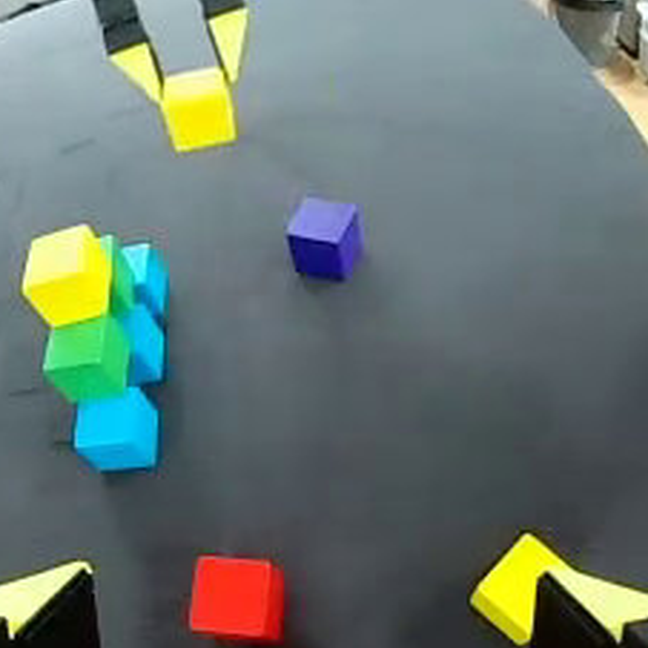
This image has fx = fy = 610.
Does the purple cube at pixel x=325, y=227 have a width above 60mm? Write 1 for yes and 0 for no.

0

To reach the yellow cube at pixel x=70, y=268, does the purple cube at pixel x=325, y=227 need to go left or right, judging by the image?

left

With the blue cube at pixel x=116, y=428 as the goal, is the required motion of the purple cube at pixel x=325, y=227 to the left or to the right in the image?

left

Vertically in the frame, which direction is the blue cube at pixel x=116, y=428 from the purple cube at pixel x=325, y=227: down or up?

down

